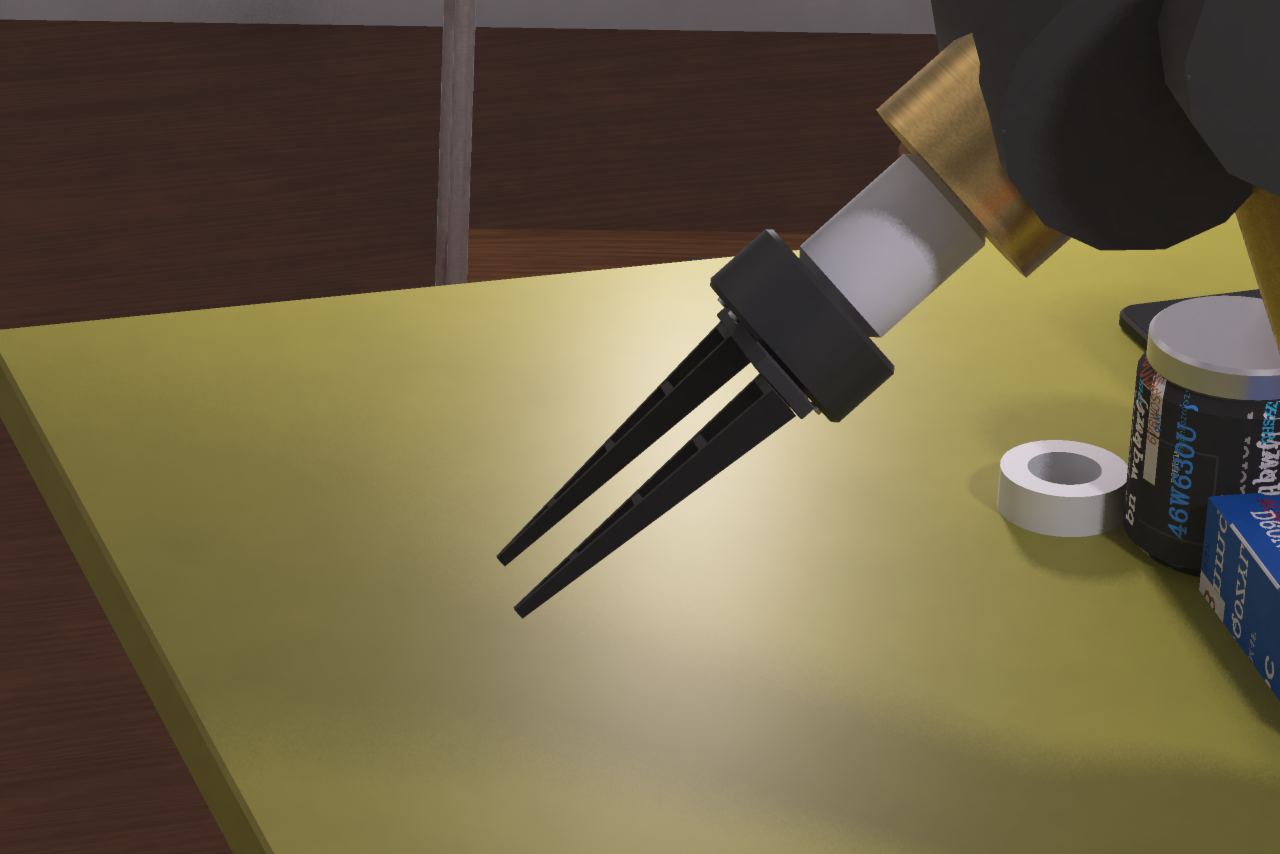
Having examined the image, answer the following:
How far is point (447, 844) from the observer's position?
2.036 meters

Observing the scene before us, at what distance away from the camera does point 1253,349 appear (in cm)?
223.7

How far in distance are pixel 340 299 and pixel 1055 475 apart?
14.17 inches

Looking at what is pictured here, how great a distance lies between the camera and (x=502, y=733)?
2.115 meters

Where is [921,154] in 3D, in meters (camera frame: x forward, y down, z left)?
(1.778, -0.090, -0.093)

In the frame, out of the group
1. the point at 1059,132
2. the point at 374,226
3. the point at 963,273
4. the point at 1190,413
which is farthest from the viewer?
the point at 374,226

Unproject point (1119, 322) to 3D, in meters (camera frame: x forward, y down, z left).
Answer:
(2.487, -0.048, -0.221)

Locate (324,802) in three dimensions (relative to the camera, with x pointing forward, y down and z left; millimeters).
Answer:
(2060, 143, 120)

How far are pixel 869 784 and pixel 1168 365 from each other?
25.4 cm

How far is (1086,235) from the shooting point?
177.7cm

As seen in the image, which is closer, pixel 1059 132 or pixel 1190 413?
pixel 1059 132

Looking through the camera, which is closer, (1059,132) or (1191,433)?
(1059,132)

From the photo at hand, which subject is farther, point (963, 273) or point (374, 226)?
point (374, 226)

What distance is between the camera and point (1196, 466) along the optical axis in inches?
88.07

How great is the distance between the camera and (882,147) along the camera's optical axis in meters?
5.071

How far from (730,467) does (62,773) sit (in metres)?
1.676

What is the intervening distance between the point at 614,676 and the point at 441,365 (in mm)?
298

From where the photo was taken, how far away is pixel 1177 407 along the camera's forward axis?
87.88 inches

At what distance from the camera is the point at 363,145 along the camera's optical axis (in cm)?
502.0

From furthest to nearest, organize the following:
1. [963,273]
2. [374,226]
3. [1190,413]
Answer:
[374,226], [963,273], [1190,413]

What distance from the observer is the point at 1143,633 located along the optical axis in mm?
2215

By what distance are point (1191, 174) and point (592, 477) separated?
0.238 m

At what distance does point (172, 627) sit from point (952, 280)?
50.4cm
